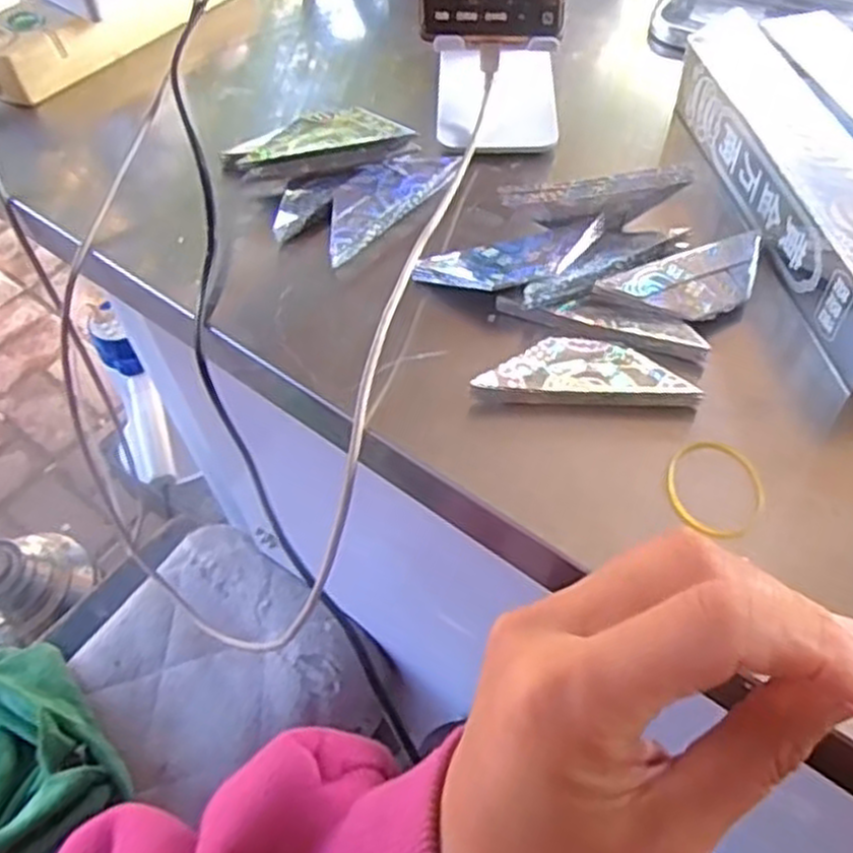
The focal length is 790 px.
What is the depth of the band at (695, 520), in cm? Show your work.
Opposite edges: (664, 491), (764, 491)
Real span ≈ 3.7 cm
Span in pixels = 764 − 664 = 100 px
Distance from the camera = focal length × real span ÷ span in pixels = 790 × 3.7 ÷ 100 = 29.2 cm
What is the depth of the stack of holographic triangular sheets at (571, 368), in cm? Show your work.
Opposite edges: (469, 383), (701, 390)
Real span ≈ 9.4 cm
Span in pixels = √((701 − 469)² + (390 − 383)²) = 232 px
Distance from the camera = focal length × real span ÷ span in pixels = 790 × 9.4 ÷ 232 = 32.0 cm
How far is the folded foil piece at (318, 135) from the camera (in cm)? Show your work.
Opposite edges: (222, 161), (406, 126)
Real span ≈ 9.4 cm
Span in pixels = √((406 − 222)² + (161 − 126)²) = 187 px
Distance from the camera = focal length × real span ÷ span in pixels = 790 × 9.4 ÷ 187 = 39.7 cm
